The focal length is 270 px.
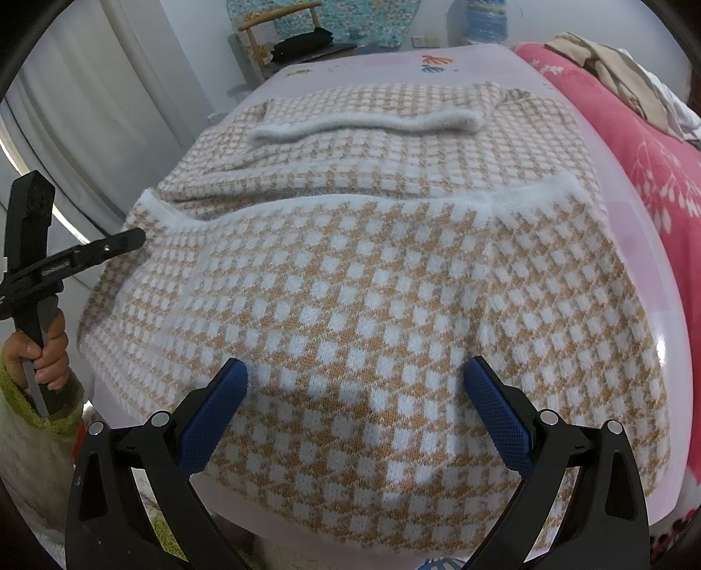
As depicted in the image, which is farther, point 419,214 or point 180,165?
point 180,165

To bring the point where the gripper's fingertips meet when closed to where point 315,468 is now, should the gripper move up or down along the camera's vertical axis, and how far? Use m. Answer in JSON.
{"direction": "down", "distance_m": 0.033}

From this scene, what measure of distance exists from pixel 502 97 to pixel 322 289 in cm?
25.0

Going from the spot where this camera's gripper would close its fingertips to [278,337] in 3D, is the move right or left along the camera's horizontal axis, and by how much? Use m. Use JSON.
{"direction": "left", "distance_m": 0.033}

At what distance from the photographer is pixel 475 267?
119 millimetres

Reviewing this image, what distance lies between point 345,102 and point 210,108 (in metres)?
1.483

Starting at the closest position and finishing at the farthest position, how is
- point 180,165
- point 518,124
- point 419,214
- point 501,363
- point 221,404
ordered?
point 221,404 < point 501,363 < point 419,214 < point 518,124 < point 180,165

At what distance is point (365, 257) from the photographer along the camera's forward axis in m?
0.123

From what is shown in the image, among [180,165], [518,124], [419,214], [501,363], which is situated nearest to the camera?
[501,363]

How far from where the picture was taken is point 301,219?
0.134 m

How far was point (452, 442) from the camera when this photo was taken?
0.301 feet

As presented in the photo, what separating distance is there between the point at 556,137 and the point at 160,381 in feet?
1.084

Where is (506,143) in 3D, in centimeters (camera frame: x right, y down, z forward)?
(10.9, -10.7, 15.6)

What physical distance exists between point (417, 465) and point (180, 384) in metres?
0.115

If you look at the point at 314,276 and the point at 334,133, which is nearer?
the point at 314,276

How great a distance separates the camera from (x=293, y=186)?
0.505ft

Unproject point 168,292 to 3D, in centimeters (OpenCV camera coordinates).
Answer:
(-13.3, 0.3, 15.6)

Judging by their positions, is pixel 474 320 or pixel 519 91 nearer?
pixel 474 320

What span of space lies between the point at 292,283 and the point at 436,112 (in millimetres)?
172

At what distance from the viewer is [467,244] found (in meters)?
0.121

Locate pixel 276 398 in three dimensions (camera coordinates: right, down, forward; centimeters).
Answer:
(-3.2, 4.3, 9.6)

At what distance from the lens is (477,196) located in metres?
0.125

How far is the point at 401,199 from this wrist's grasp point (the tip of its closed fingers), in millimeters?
87

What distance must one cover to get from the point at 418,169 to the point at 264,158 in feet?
0.437

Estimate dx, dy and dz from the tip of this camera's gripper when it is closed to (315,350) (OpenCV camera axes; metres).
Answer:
(-0.018, -0.012, -0.027)

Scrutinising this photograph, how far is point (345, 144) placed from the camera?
0.561 feet

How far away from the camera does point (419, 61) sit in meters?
0.371
